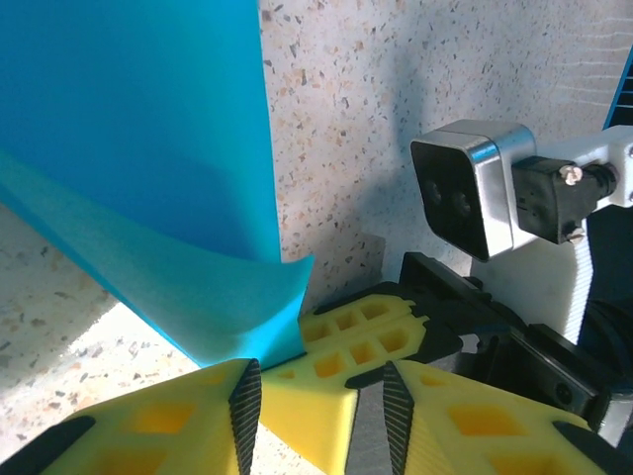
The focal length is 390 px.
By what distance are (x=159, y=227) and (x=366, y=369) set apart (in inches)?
2.96

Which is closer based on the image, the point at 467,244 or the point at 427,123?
the point at 467,244

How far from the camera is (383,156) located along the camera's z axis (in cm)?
16.2

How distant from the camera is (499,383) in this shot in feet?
0.46

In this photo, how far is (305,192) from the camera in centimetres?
13.6

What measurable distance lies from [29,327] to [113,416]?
0.129ft

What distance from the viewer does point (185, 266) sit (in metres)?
0.11

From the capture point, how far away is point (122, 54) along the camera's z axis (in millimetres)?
82

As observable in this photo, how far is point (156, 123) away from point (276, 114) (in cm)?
3.7

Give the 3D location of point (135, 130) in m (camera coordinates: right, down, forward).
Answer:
(-0.042, -0.025, 0.089)

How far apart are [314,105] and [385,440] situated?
0.365ft

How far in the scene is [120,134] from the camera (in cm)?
8.7

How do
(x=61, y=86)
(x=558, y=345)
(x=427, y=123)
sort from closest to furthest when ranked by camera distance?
(x=61, y=86), (x=558, y=345), (x=427, y=123)

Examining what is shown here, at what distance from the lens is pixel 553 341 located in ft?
0.41

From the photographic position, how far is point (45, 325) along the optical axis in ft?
0.29

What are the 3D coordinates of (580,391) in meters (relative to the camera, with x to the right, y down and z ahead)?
(0.078, 0.045, 0.112)

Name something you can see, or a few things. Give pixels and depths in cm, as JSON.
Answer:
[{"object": "paper", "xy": [148, 148], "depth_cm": 9.2}]

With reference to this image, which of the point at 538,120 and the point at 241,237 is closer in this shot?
the point at 241,237
